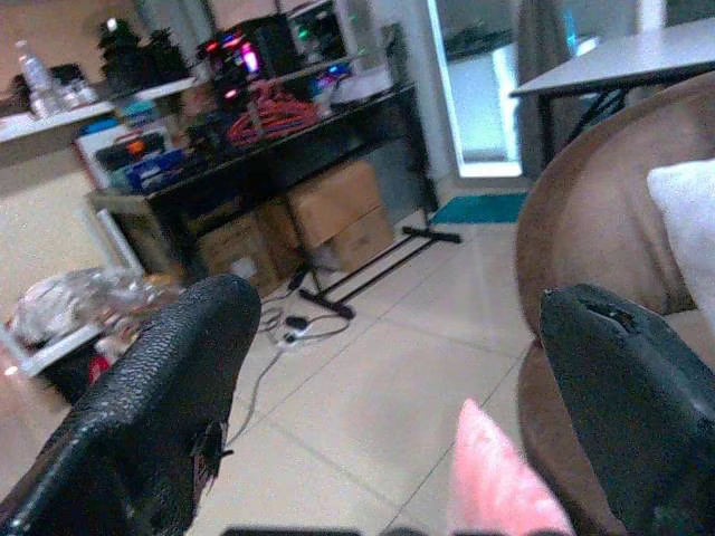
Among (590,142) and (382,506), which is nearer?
(590,142)

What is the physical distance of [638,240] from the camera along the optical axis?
0.737m

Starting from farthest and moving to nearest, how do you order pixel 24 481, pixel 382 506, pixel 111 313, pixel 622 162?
1. pixel 111 313
2. pixel 382 506
3. pixel 622 162
4. pixel 24 481

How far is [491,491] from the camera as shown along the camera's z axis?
0.625m

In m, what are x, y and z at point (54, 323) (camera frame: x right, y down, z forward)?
(-1.132, 0.210, 1.655)

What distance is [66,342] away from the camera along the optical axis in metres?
1.637

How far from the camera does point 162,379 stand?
65mm

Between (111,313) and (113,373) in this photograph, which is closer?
(113,373)

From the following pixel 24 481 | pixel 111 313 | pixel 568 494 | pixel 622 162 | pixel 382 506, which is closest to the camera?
pixel 24 481

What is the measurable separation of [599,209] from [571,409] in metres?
0.718

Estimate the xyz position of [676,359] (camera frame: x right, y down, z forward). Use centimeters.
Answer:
(4.6, 1.4, 6.7)

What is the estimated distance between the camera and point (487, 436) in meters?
0.697

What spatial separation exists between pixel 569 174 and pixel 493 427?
1.403ft

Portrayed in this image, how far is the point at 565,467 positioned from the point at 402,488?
1.778 ft

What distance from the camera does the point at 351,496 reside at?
1070 mm

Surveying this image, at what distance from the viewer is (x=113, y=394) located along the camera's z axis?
0.061 meters

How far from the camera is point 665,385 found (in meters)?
0.064

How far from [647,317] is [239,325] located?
0.077m

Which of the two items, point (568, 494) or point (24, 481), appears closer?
point (24, 481)

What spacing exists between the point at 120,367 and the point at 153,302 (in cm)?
158.6

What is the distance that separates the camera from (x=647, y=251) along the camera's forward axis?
0.743m

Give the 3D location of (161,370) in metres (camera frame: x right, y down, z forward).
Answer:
(-0.029, 0.015, 0.065)

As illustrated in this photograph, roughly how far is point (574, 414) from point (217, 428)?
0.236 feet
